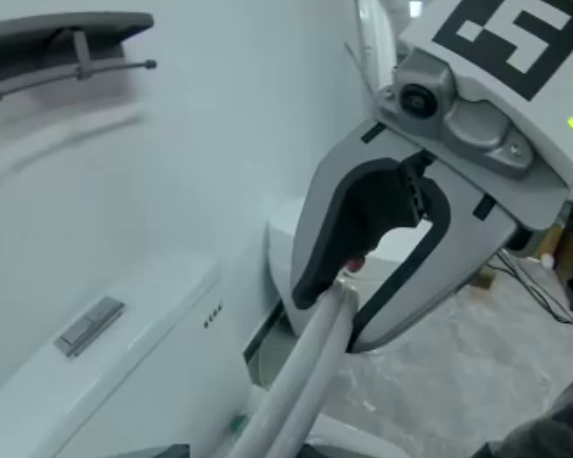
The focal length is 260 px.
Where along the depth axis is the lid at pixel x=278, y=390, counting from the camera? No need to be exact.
Approximately 9 centimetres.
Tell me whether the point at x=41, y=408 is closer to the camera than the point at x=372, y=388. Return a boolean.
True
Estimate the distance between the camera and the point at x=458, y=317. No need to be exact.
Approximately 115 centimetres.
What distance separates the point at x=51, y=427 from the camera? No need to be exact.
Approximately 13 centimetres.
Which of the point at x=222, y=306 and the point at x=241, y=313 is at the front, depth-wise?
The point at x=222, y=306.
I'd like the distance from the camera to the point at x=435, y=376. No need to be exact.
Approximately 88 centimetres.
